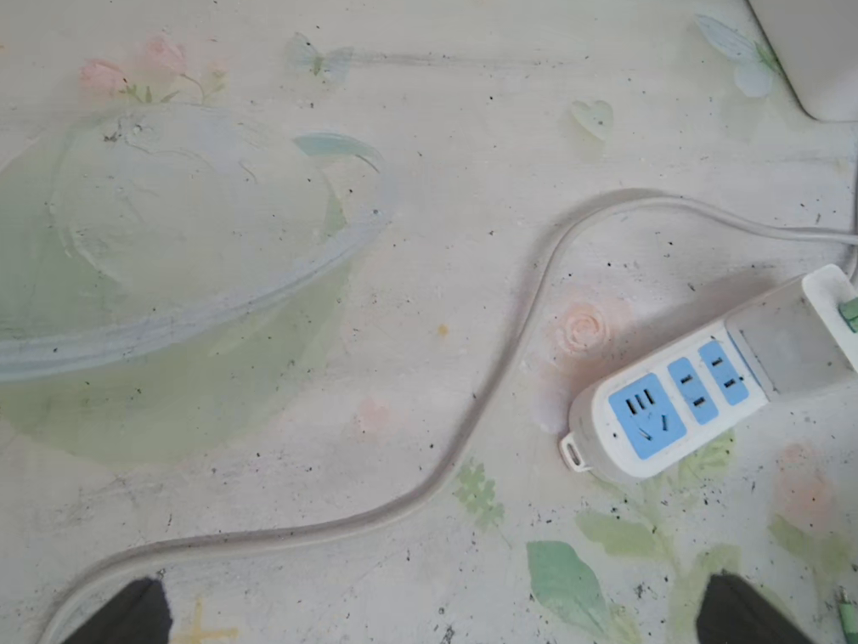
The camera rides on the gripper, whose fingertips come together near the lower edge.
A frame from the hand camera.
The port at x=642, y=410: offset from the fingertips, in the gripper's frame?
Right 0.108m, down 0.104m and forward 0.184m

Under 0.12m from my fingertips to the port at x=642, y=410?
No

